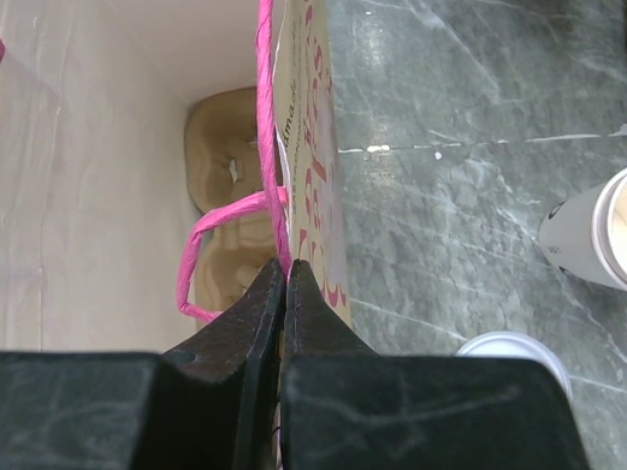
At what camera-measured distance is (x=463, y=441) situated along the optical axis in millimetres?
31

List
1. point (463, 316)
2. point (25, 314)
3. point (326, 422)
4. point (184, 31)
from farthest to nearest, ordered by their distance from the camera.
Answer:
point (463, 316)
point (184, 31)
point (25, 314)
point (326, 422)

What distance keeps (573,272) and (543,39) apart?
20.6 centimetres

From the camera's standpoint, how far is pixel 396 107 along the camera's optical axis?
40.9 cm

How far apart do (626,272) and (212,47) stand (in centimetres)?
28.3

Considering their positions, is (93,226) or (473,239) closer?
(93,226)

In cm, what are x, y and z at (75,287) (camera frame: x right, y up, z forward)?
(-12.0, -2.7, 23.7)

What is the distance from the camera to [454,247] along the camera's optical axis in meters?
0.40

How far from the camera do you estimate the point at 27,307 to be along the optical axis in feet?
0.68

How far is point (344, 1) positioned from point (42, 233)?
0.33 m

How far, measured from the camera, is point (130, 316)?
278 millimetres

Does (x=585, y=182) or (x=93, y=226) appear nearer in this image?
(x=93, y=226)

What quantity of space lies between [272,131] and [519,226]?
1.098 feet

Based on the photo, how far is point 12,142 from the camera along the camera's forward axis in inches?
7.95

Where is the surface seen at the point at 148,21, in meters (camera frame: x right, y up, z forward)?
(-0.095, 0.123, 0.264)

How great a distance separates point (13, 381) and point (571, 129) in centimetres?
45.3

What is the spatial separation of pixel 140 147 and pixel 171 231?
0.06 meters

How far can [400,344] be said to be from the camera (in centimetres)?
39.8

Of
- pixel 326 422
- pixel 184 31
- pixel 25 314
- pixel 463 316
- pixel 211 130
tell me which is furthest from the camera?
pixel 463 316

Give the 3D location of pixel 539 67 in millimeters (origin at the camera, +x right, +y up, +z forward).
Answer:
(197, 146, 406)

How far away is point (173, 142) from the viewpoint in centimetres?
33.5

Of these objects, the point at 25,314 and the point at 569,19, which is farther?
the point at 569,19

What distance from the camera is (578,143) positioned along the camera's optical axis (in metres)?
0.40
